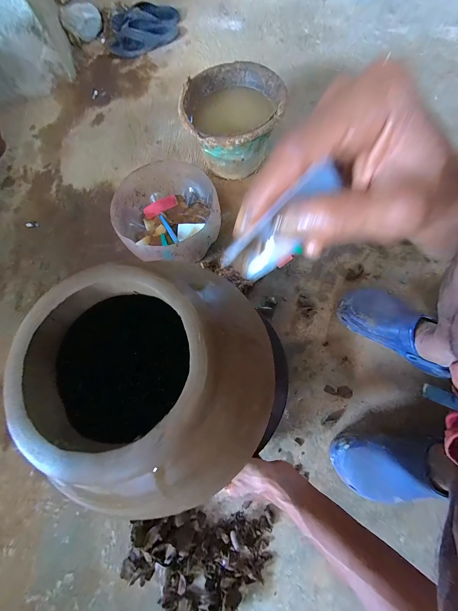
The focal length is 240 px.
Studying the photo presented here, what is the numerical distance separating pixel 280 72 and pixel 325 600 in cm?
144.9

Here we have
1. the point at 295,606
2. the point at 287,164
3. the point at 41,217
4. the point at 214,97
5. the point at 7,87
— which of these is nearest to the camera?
the point at 287,164

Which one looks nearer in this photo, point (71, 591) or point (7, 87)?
point (71, 591)

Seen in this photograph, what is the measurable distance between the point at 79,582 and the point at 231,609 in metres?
0.284

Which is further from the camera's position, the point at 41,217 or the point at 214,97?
the point at 41,217

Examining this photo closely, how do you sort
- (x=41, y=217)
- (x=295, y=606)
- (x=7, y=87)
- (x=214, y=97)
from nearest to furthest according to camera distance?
(x=295, y=606) < (x=214, y=97) < (x=41, y=217) < (x=7, y=87)

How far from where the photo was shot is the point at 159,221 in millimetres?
657

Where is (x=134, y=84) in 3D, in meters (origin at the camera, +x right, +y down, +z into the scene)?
(-0.327, -0.766, 0.840)

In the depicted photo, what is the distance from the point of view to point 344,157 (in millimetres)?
123

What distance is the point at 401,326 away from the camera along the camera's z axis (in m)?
0.484

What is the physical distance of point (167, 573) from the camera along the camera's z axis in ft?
1.370

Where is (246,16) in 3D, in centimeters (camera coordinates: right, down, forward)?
(6.7, -109.4, 91.5)

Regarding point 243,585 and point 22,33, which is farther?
point 22,33

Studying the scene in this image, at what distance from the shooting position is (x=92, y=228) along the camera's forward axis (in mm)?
674

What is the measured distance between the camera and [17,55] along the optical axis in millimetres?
776

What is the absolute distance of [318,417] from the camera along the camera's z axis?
511 millimetres

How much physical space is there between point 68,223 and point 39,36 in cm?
61.1

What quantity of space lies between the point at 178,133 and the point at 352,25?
2.394ft

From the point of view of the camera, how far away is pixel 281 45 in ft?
2.760

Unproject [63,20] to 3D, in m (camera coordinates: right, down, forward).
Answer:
(-0.617, -1.060, 0.901)

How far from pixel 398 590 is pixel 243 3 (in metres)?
1.631

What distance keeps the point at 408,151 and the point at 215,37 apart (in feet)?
4.040

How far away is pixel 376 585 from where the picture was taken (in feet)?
0.897
